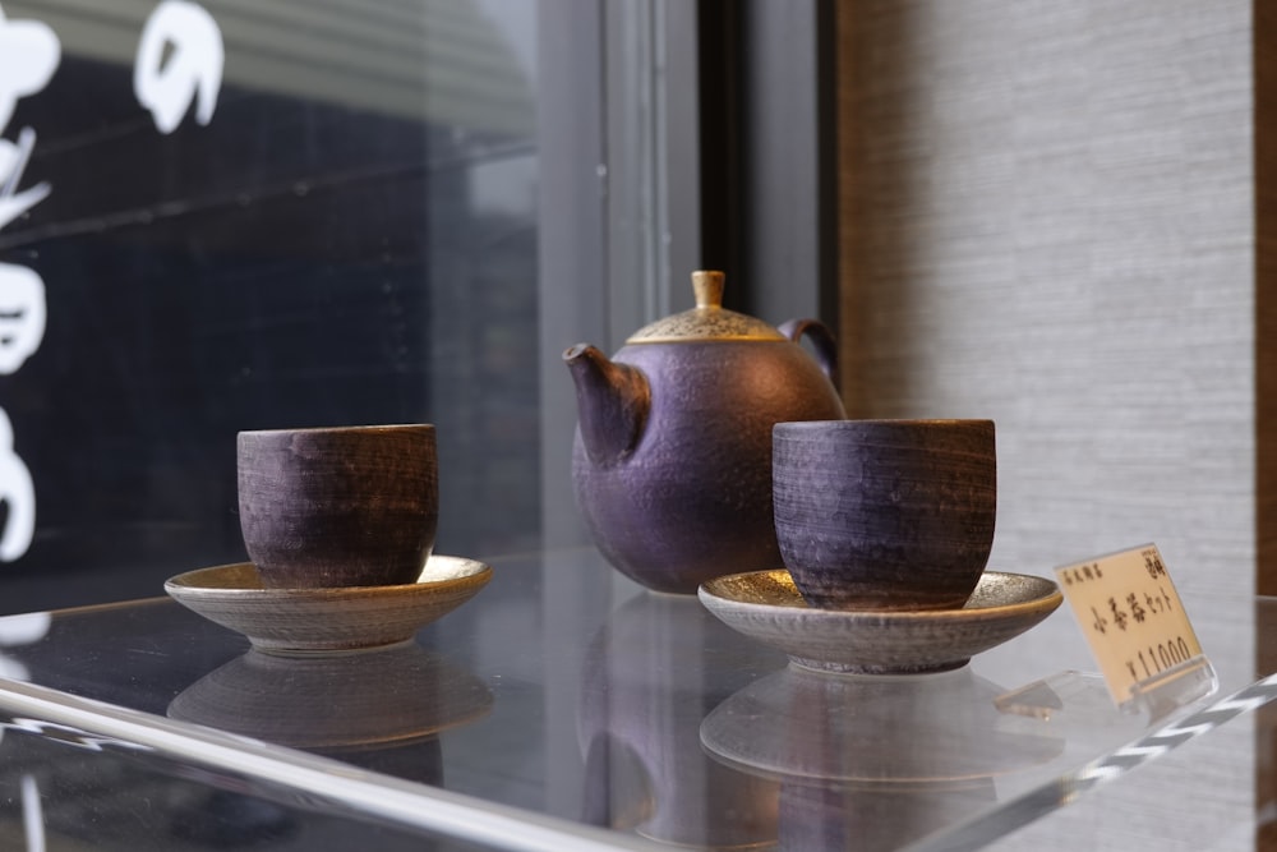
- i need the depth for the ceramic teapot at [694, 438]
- 0.780 m
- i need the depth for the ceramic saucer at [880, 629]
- 0.583 m
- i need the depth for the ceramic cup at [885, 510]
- 0.603 m
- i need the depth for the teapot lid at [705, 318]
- 0.821 m
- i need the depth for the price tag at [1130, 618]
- 0.614 m
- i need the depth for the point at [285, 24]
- 1.115 m
